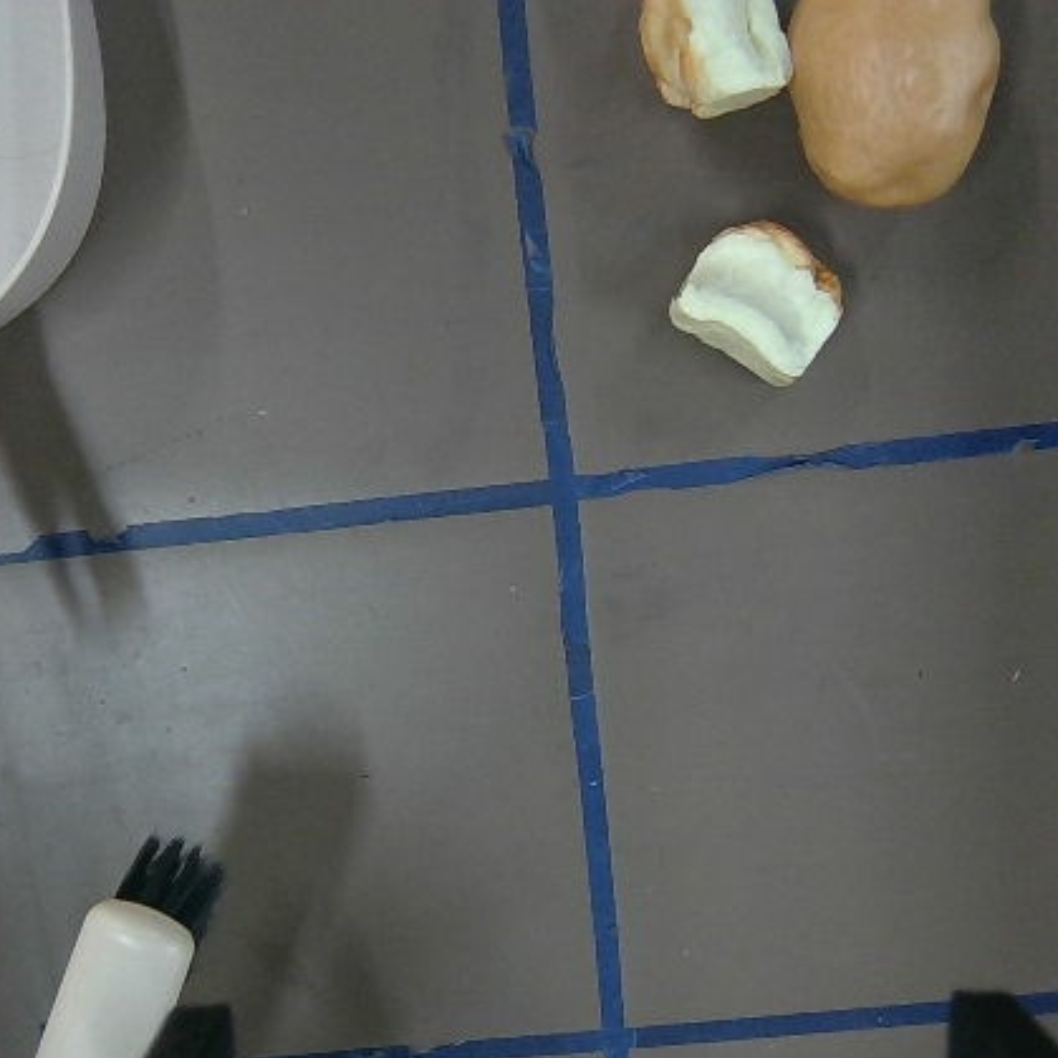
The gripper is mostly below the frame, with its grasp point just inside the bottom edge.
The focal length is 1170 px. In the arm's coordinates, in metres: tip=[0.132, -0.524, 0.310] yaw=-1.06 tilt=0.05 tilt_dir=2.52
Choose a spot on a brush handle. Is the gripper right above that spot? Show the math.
Brush handle: at (132, 950)
Spot straight below the gripper: (559, 645)
Gap right in the image ≈ -0.148 m
Gap up in the image ≈ -0.090 m
Image right, in the arm's axes = (cos(yaw), sin(yaw)) = (cos(-1.06), sin(-1.06)) = (0.489, -0.872)
Image up, in the arm's axes = (-sin(yaw), cos(yaw)) = (0.872, 0.489)
Move = gap right × image right + gap up × image up = -0.148 × (0.489, -0.872) + (-0.090) × (0.872, 0.489) = (-0.151, 0.085) m
New position = tip + move = (0.132, -0.524) + (-0.151, 0.085) = (-0.019, -0.439) m
Length of the move = √((-0.151)² + 0.085²) = 0.173 m
Lined up (within 0.02 m)? 0.173 ≥ 0.02, so no
